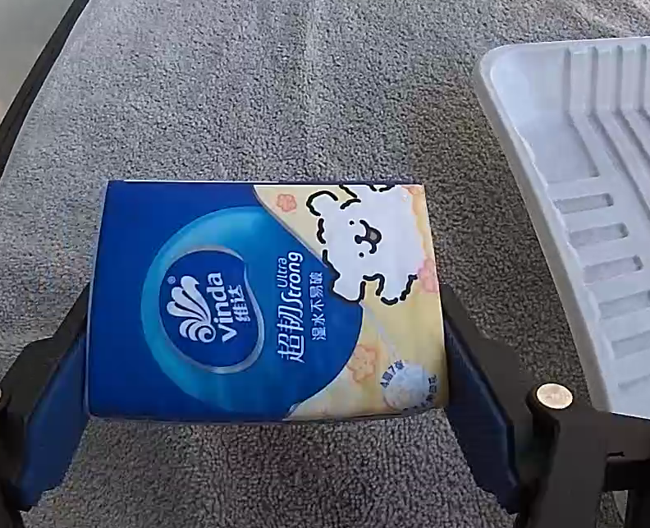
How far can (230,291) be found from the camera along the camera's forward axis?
9.7 centimetres

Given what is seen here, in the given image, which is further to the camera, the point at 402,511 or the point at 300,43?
the point at 300,43

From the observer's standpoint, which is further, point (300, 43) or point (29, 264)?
point (300, 43)

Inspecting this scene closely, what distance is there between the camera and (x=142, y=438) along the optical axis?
15.2 centimetres

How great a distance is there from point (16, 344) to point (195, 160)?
0.112 meters

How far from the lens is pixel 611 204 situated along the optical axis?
183 mm

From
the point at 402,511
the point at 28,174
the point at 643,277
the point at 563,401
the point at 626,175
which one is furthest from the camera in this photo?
the point at 28,174

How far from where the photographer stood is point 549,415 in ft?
0.252

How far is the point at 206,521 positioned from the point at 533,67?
21.1 cm

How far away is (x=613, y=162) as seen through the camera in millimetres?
194

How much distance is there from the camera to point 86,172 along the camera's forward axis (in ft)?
0.719

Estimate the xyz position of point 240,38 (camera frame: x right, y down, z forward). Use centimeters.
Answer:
(-4.7, -12.7, 26.3)

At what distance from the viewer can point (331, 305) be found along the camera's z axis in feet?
0.326

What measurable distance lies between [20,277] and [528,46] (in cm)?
23.9

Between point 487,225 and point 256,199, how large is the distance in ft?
0.363

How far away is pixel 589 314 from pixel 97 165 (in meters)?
0.213

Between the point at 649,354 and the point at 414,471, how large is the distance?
0.089 metres

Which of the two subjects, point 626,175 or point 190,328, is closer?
point 190,328

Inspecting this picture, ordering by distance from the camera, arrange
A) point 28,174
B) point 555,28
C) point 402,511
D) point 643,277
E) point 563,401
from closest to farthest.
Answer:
point 563,401, point 402,511, point 643,277, point 28,174, point 555,28

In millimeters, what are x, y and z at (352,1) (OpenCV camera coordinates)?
(20, -157, 276)

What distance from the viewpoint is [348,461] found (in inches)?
5.74

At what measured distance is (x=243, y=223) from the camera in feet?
0.336

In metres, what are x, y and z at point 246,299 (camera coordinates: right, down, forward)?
(-0.015, 0.007, 0.097)
